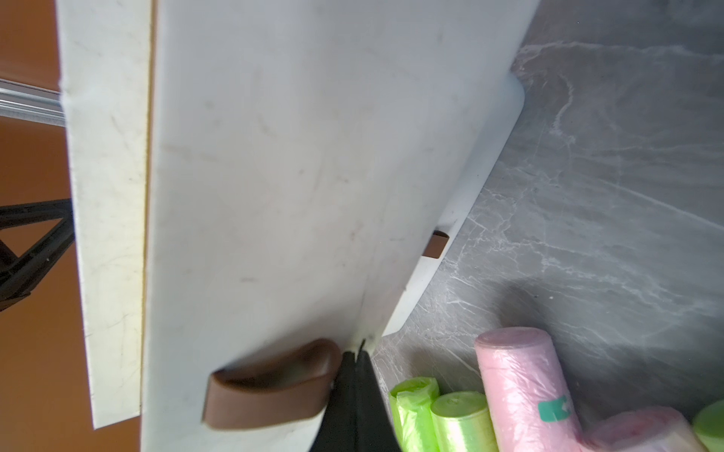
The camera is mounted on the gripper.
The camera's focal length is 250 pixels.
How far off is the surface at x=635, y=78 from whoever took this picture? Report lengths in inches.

6.1 inches

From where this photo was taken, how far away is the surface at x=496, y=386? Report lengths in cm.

16.5 centimetres

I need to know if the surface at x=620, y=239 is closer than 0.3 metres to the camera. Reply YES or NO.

YES

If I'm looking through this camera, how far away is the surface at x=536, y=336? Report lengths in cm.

16.6 centimetres

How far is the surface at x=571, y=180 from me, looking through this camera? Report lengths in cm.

17.6 centimetres

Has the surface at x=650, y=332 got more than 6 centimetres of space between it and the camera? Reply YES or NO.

YES

